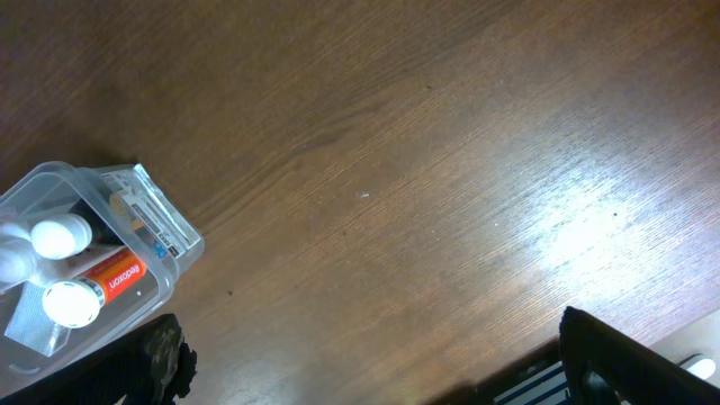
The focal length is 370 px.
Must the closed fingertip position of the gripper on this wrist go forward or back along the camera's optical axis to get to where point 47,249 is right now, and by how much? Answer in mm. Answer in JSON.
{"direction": "forward", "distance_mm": 160}

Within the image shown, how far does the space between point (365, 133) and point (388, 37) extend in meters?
0.087

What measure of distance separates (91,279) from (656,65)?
0.493 metres

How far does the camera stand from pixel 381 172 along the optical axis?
0.355 metres

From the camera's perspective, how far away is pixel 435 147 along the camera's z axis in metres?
0.348

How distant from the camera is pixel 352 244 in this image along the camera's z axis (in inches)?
14.68

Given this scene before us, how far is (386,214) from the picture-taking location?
36.5cm

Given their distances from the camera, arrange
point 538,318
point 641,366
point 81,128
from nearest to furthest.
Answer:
point 641,366 < point 81,128 < point 538,318

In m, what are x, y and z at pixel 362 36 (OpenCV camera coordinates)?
(0.005, -0.147, 0.326)

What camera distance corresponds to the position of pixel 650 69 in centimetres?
32.8

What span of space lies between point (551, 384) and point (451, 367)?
0.104 m

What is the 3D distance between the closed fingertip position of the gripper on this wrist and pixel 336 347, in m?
0.332

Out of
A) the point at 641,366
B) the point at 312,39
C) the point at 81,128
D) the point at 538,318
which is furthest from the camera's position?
the point at 538,318

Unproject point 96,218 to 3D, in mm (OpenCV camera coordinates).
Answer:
(-201, 14, 279)

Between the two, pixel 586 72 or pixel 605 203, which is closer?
pixel 586 72

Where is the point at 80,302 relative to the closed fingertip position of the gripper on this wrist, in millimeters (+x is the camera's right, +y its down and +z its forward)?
(-181, 31, 142)

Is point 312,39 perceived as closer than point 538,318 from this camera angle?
Yes

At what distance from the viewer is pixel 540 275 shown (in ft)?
1.237

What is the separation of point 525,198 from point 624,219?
104mm

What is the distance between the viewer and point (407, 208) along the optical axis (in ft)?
1.190

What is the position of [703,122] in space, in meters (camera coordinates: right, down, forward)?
(0.324, -0.074, 0.338)

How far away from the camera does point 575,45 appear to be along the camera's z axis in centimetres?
32.4

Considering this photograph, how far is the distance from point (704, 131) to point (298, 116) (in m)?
0.381

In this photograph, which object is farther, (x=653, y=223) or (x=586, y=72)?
(x=653, y=223)

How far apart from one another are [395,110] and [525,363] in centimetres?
31.2

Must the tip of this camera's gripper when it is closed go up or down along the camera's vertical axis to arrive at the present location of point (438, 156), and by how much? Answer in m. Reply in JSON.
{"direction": "up", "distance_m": 0.077}

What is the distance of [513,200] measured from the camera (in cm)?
35.9
